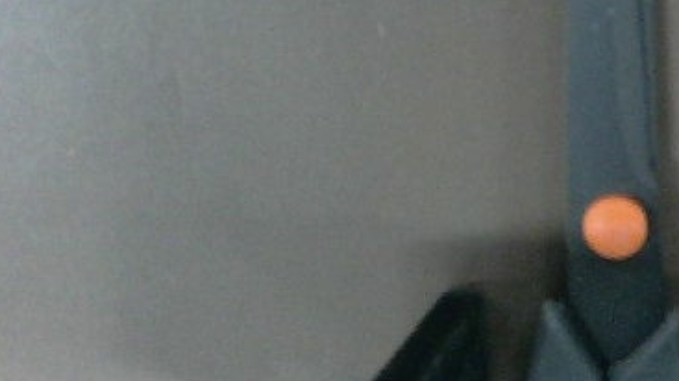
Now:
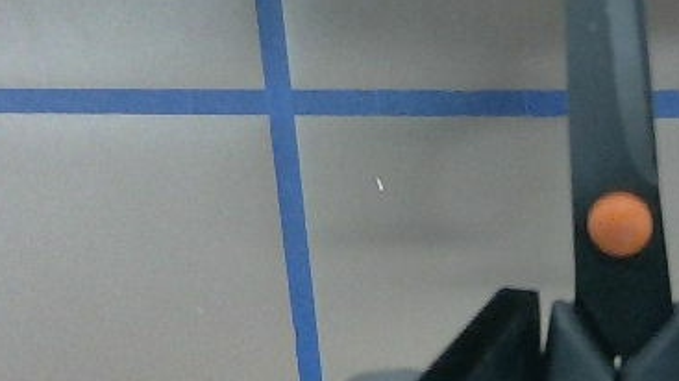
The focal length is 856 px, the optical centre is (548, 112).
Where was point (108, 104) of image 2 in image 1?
out of view
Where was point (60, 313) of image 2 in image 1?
out of view
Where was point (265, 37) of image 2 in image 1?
out of view
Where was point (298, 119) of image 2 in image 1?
out of view
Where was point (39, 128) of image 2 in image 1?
out of view
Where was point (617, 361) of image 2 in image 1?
moved
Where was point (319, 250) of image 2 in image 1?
out of view
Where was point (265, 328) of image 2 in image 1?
out of view
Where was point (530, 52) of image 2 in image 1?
out of view
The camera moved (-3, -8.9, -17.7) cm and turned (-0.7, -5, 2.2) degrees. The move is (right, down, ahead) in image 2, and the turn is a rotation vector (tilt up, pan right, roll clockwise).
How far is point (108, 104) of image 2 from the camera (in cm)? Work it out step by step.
Same point in image 1: out of view, so can't triangulate
Depth by eye ≈ 31.3 cm
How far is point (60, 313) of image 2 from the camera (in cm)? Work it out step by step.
Same point in image 1: out of view, so can't triangulate
Depth by eye ≈ 33.3 cm
